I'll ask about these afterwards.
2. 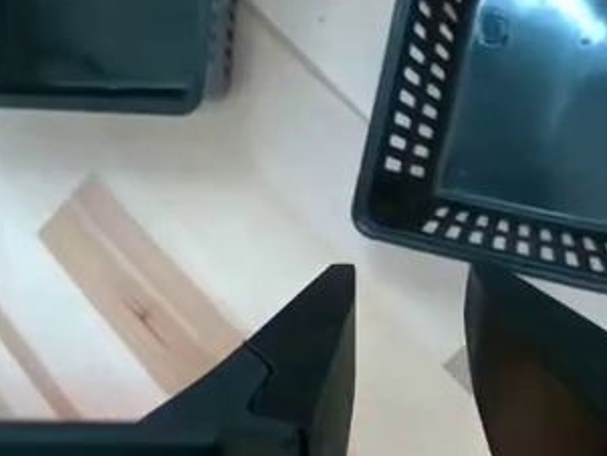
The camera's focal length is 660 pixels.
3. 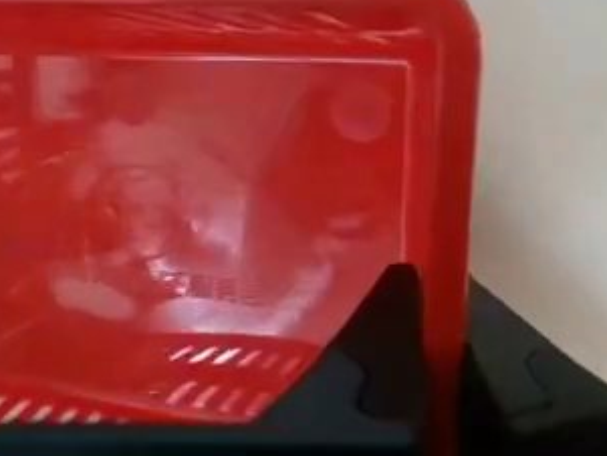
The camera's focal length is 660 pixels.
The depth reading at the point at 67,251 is 16.2 centimetres.
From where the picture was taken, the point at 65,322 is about 16.7 centimetres away.
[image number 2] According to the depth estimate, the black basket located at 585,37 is 21.5 centimetres from the camera.
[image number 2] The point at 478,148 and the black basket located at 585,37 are 5.3 centimetres apart.
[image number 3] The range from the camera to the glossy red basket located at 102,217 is 15.7 centimetres.
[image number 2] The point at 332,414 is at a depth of 7.5 centimetres.
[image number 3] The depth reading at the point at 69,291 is 16.5 centimetres.
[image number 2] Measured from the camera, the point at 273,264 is 25.5 centimetres away.
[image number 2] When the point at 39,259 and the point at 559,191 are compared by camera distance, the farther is the point at 39,259.
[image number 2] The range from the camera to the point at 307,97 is 24.9 centimetres.
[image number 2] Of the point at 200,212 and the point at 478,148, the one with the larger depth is the point at 200,212.
